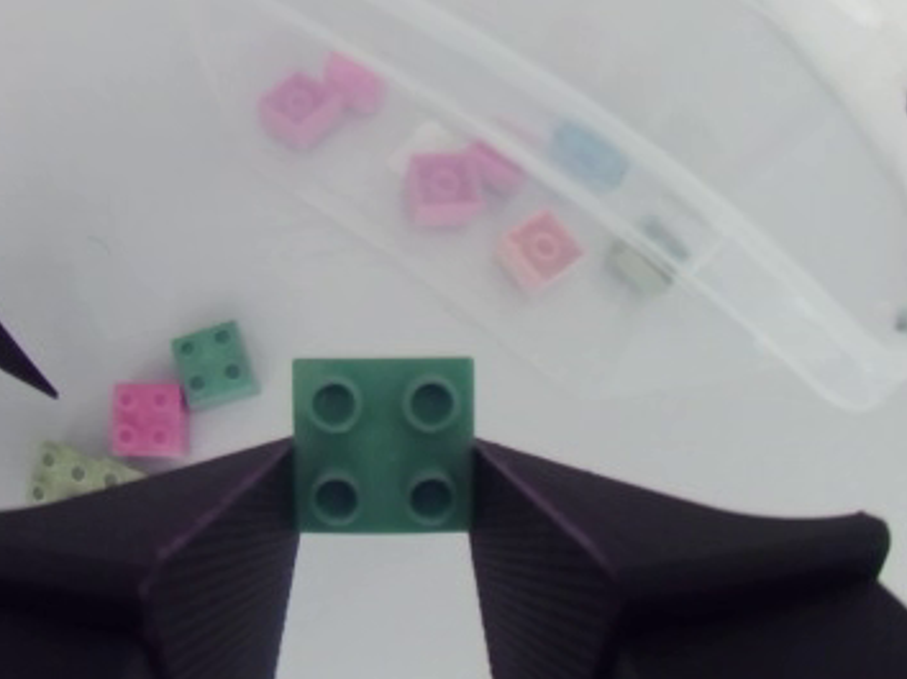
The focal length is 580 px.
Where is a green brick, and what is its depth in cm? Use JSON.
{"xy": [383, 408], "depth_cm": 9.5}
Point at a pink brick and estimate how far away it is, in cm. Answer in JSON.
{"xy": [149, 408], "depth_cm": 23.1}
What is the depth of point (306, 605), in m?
0.23
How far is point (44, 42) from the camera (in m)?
0.32
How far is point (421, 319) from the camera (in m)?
0.28
